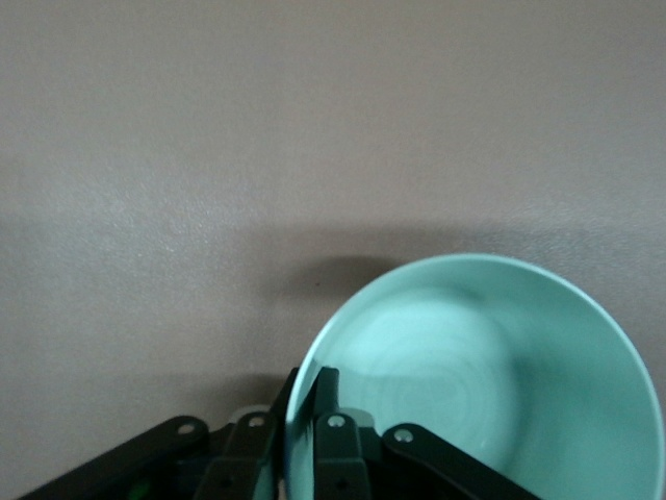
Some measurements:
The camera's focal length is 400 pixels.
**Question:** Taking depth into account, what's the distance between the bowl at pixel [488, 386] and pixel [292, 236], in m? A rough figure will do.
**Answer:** 0.10 metres

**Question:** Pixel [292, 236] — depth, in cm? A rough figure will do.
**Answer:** 16 centimetres

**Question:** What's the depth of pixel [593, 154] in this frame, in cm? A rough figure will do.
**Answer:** 16 centimetres

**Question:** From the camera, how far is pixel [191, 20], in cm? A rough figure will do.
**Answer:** 16 centimetres

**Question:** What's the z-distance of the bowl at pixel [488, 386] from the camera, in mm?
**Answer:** 163 millimetres

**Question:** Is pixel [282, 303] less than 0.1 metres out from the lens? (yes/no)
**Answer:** no

